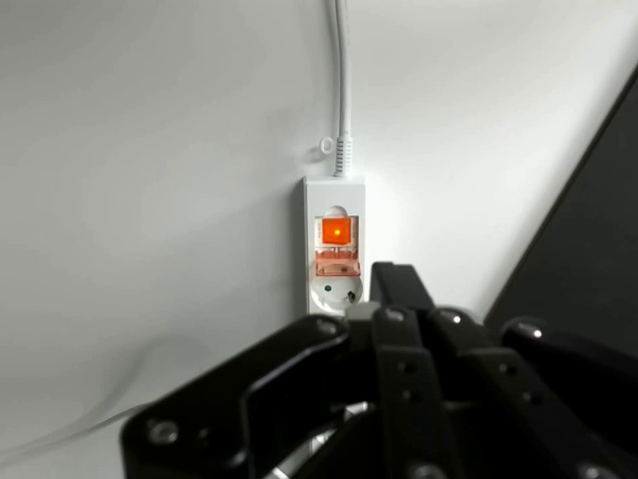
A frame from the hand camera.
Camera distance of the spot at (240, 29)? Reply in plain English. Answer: Along the camera's viewing axis, the spot at (240, 29) is 363 mm out.
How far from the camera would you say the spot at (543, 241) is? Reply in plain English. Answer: From the lens, the spot at (543, 241) is about 410 mm away.
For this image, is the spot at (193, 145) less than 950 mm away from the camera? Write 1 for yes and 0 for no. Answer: 1
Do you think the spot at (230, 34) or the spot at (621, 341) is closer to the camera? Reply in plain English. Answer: When the spot at (230, 34) and the spot at (621, 341) are compared by distance to the camera, the closer is the spot at (230, 34).
